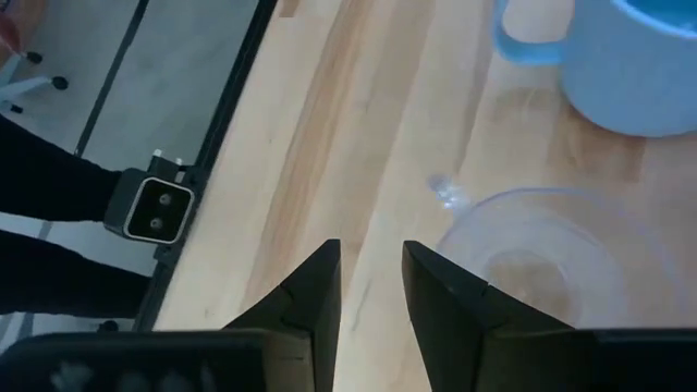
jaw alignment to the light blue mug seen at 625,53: right 9cm, up 6cm
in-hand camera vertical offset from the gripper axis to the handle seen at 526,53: up 6cm
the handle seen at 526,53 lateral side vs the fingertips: right
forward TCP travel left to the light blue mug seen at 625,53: 5cm
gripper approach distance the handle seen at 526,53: 11cm
